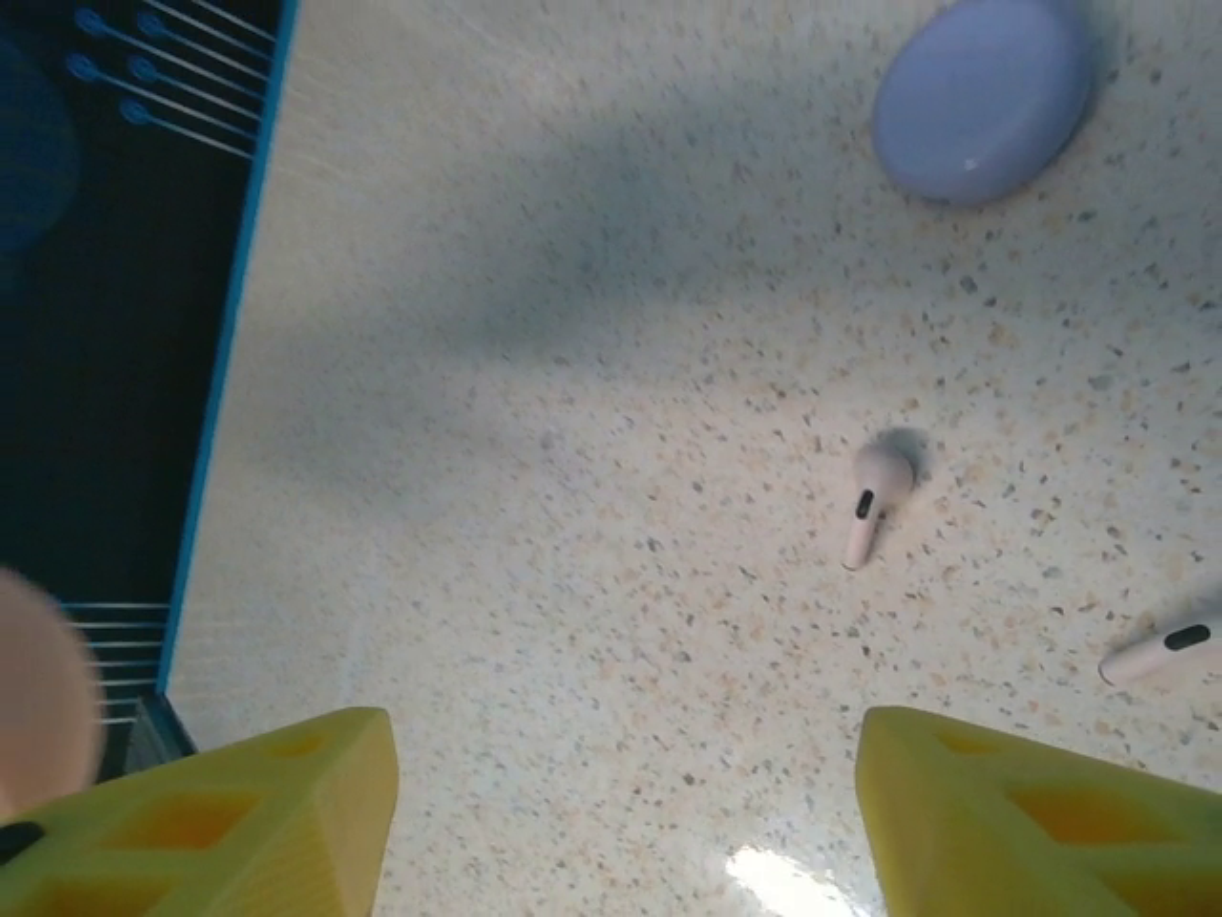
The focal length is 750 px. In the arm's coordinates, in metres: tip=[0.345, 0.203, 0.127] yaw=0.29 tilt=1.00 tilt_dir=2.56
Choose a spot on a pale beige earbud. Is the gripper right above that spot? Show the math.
Pale beige earbud: at (884, 472)
Going straight down, the gripper lands at: (978, 697)
Offset right in the picture ~ -0.012 m
Offset up in the picture ~ 0.054 m
Picture right, in the arm's axes = (cos(yaw), sin(yaw)) = (cos(0.29), sin(0.29)) = (0.958, 0.286)
Picture up, in the arm's axes = (-sin(yaw), cos(yaw)) = (-0.286, 0.958)
Move = offset right * picture right + offset up * picture up = -0.012 * (0.958, 0.286) + 0.054 * (-0.286, 0.958) = (-0.027, 0.048) m
Goal = tip + move = (0.345, 0.203) + (-0.027, 0.048) = (0.318, 0.251) m
Distance to move = sqrt((-0.027)**2 + 0.048**2) = 0.055 m
Lined up (within 0.02 m)? 0.055 >= 0.02, so no
